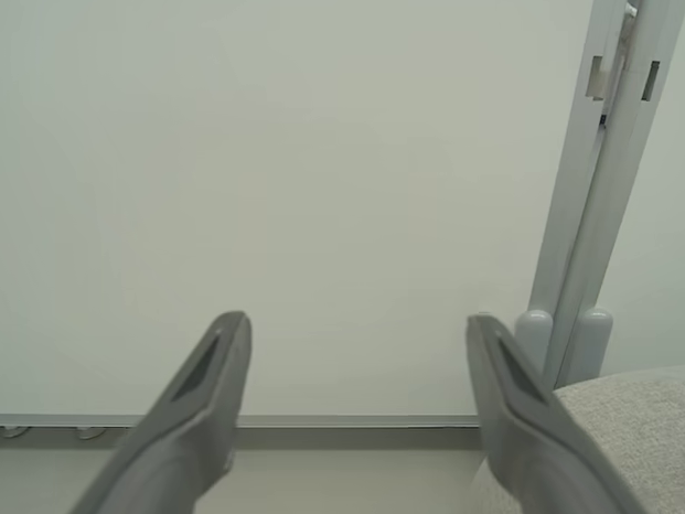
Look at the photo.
Out of the spot at pixel (278, 362) and the spot at pixel (223, 24), closest to the camera is the spot at pixel (223, 24).
In this image, the depth of the spot at pixel (589, 154) is roughly 49 cm.
In this image, the depth of the spot at pixel (485, 246) is roughly 53 cm.
Measured from the camera, the spot at pixel (31, 429) is 68 cm away.
The distance from the camera to the spot at pixel (439, 430) exceeds that to the spot at pixel (158, 6) by 26 cm.
